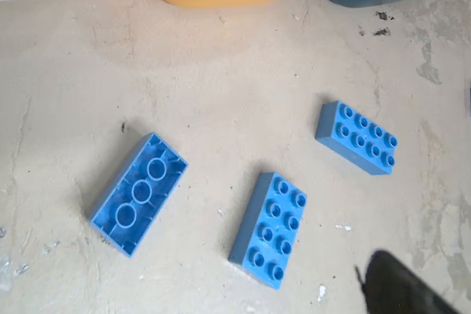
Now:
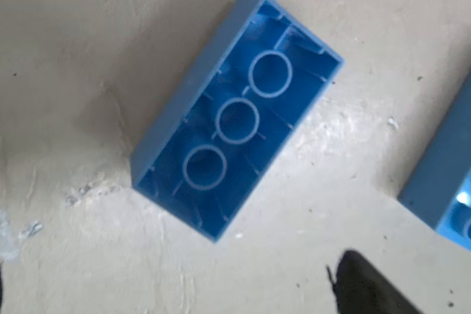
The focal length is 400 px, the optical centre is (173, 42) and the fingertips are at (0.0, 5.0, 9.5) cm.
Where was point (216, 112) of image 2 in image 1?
[131, 187]
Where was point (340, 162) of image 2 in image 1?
[196, 233]
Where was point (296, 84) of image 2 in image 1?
[168, 175]
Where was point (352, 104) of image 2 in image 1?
[199, 199]
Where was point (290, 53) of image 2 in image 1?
[165, 160]
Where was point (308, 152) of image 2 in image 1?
[178, 224]
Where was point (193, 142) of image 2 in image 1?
[121, 202]
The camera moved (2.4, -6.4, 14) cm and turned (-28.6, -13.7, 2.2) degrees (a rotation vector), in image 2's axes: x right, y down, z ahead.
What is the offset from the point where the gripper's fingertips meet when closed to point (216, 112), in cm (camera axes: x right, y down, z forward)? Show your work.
In image 1: (131, 187)
Lens distortion: small, but non-square pixels can throw off triangulation
Estimated depth ≈ 11.5 cm
Right of the camera = (x - centre x) · depth / focal length = (216 - 173) · 11.5 / 400 = 1.2 cm
Down from the camera = (y - centre y) · depth / focal length = (112 - 42) · 11.5 / 400 = 2.0 cm
From the fingertips = (right, down, depth) - fingertips = (1.2, 2.0, 11.5) - (0.0, 5.0, 9.5) = (1.2, -3.0, 2.0) cm
Between the fingers? no
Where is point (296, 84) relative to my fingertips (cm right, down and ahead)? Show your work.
In image 1: (168, 175)
Lens distortion: small, but non-square pixels can throw off triangulation
Estimated depth ≈ 12.2 cm
Right of the camera = (x - centre x) · depth / focal length = (296 - 173) · 12.2 / 400 = 3.8 cm
Down from the camera = (y - centre y) · depth / focal length = (84 - 42) · 12.2 / 400 = 1.3 cm
From the fingertips = (right, down, depth) - fingertips = (3.8, 1.3, 12.2) - (0.0, 5.0, 9.5) = (3.8, -3.7, 2.7) cm
Between the fingers? no
